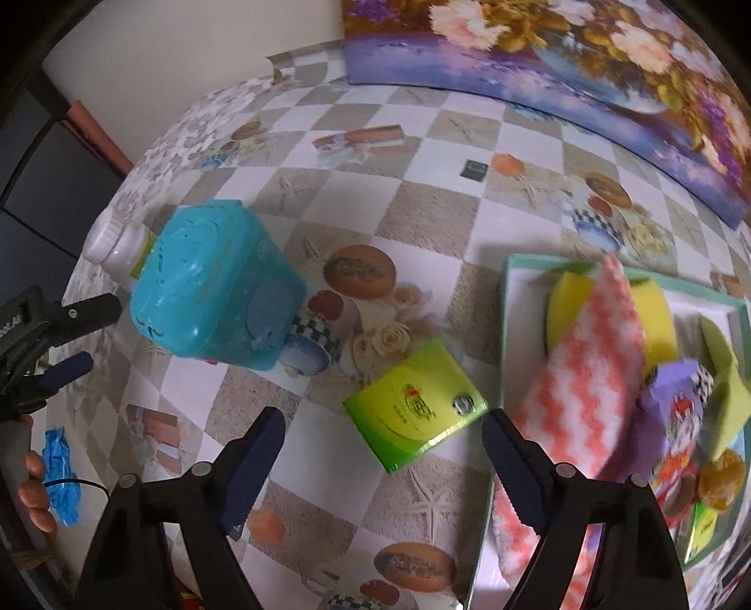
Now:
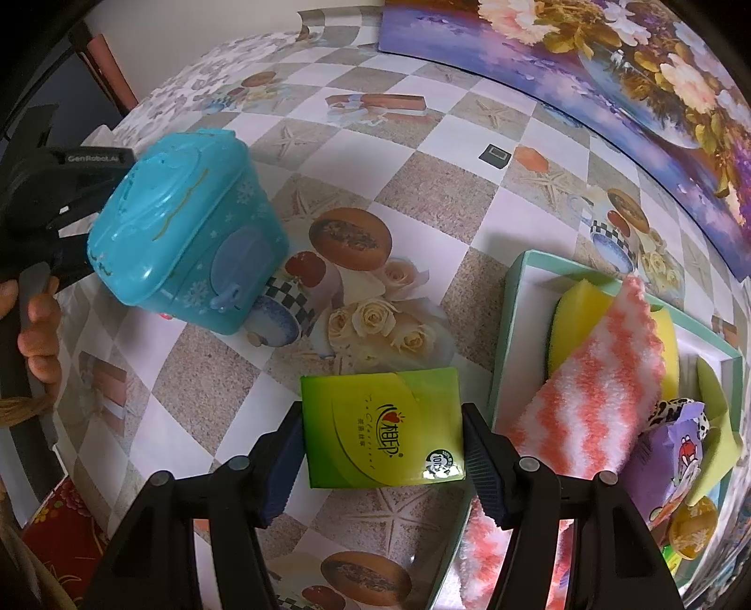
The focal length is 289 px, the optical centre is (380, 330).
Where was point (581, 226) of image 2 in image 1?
[563, 218]
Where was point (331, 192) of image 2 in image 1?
[335, 233]
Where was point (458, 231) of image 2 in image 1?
[451, 249]
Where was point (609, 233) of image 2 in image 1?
[591, 219]
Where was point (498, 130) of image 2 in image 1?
[473, 143]
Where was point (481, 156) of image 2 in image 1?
[461, 173]
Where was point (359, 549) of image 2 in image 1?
[405, 540]
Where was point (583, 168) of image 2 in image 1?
[558, 160]
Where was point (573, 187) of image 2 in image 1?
[550, 182]
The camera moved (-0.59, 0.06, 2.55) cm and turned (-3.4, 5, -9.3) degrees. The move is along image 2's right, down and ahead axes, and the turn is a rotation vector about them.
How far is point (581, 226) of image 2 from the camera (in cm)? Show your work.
Same point in image 1: (563, 218)
Lens distortion: too large to triangulate
Depth ≈ 16.1 cm
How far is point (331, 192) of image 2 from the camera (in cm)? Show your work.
Same point in image 1: (335, 233)
Lens distortion: too large to triangulate
Depth ≈ 17.3 cm
